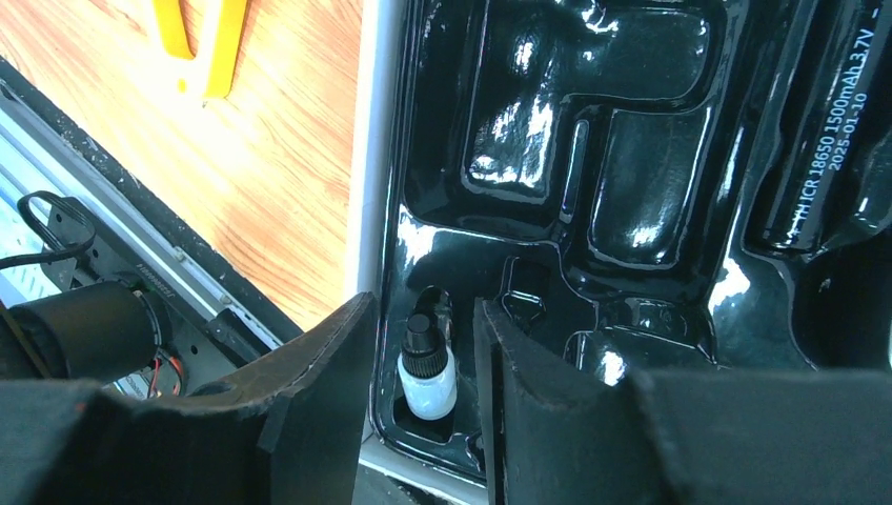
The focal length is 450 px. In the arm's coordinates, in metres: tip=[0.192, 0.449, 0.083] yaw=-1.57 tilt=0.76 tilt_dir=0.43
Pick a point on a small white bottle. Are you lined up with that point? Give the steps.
Small white bottle: at (425, 363)
Going straight down, the gripper lands at: (440, 292)
Offset right in the image ≈ -0.003 m
Offset up in the image ≈ -0.024 m
Image right, in the arm's axes = (cos(yaw), sin(yaw)) = (cos(-1.57), sin(-1.57)) = (0.001, -1.000)
Image up, in the arm's axes = (-sin(yaw), cos(yaw)) = (1.000, 0.001)
Move = offset right × image right + offset up × image up = -0.003 × (0.001, -1.000) + (-0.024) × (1.000, 0.001) = (-0.024, 0.003) m
New position = tip + move = (0.192, 0.449) + (-0.024, 0.003) = (0.168, 0.452) m
Distance to move = √((-0.024)² + 0.003²) = 0.024 m
Lined up (within 0.02 m)? 0.024 ≥ 0.02, so no
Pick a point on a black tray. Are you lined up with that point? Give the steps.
Black tray: at (624, 199)
Going straight down, the gripper lands at: (440, 292)
Offset right in the image ≈ 0.059 m
Offset up in the image ≈ 0.034 m
Image right, in the arm's axes = (cos(yaw), sin(yaw)) = (cos(-1.57), sin(-1.57)) = (0.001, -1.000)
Image up, in the arm's axes = (-sin(yaw), cos(yaw)) = (1.000, 0.001)
Move = offset right × image right + offset up × image up = 0.059 × (0.001, -1.000) + 0.034 × (1.000, 0.001) = (0.034, -0.059) m
New position = tip + move = (0.192, 0.449) + (0.034, -0.059) = (0.226, 0.390) m
Distance to move = √(0.034² + (-0.059)²) = 0.068 m
Lined up (within 0.02 m)? 0.068 ≥ 0.02, so no
